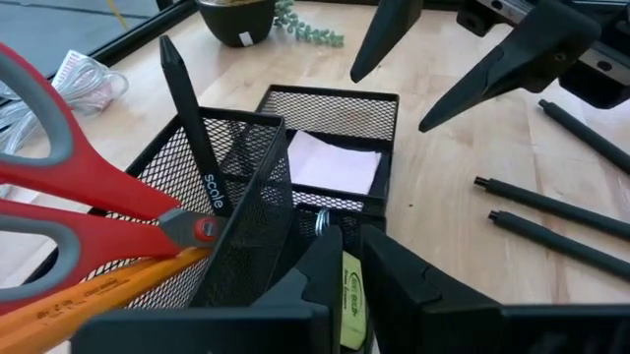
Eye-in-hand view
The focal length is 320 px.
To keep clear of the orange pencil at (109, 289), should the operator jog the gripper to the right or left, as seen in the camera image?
right
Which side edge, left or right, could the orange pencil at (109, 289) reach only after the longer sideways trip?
right
